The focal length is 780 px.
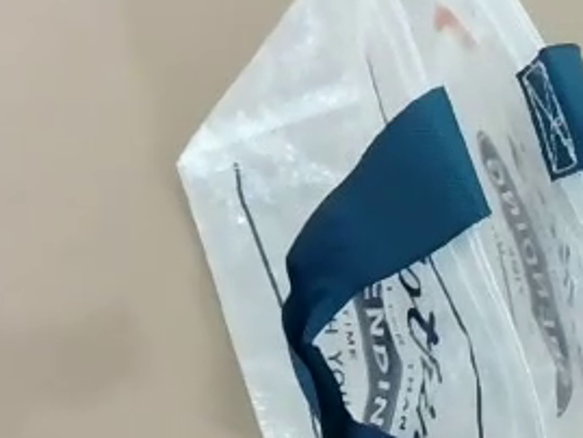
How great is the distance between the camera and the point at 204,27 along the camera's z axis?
49.3 centimetres

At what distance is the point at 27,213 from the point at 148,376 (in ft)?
0.40

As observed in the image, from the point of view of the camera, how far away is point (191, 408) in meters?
0.47

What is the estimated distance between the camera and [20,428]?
17.44 inches

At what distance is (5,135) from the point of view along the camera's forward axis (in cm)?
45.5

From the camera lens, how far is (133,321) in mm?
467

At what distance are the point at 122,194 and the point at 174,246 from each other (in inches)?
1.78

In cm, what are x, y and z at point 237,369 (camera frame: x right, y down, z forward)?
(-3.5, 9.4, 48.1)

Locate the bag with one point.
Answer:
(404, 217)

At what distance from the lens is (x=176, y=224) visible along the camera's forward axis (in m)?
0.48

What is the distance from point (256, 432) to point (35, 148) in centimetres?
22.3

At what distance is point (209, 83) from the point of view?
0.49 m

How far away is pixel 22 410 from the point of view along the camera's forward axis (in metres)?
0.44

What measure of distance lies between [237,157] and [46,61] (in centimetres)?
13.7

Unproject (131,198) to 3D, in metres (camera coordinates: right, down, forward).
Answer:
(-0.098, -0.013, 0.472)
